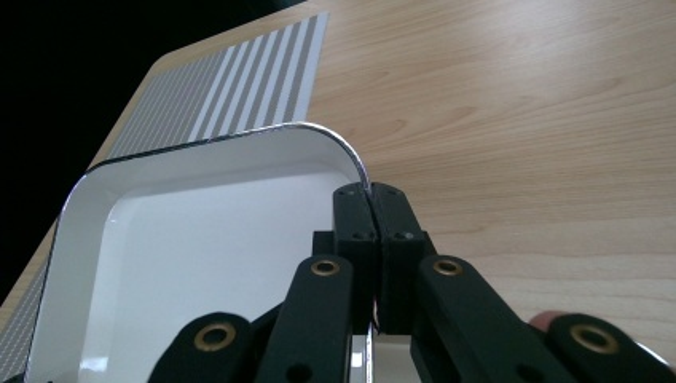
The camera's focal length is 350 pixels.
the tray at (182, 240) depth (from camera)	6.8in.
the point at (426, 155) depth (from camera)	9.5in.
the point at (603, 292) depth (from camera)	6.2in.
the point at (582, 128) depth (from camera)	8.1in.
the point at (665, 149) depth (from camera)	7.1in.
the point at (265, 213) depth (from camera)	6.5in.
straight-line distance the point at (582, 128) to the tray at (182, 240)	9.2in.
